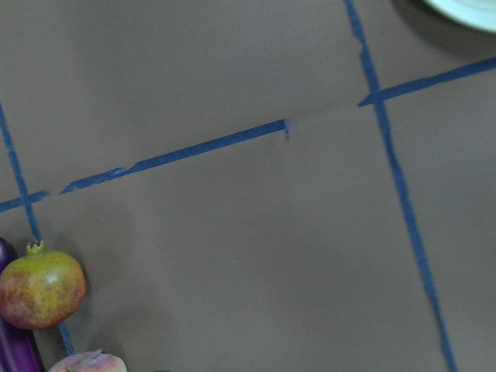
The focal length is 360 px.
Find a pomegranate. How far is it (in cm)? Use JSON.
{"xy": [41, 288], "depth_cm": 33.8}
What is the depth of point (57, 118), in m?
0.398
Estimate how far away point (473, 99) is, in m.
0.337
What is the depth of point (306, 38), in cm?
35.5
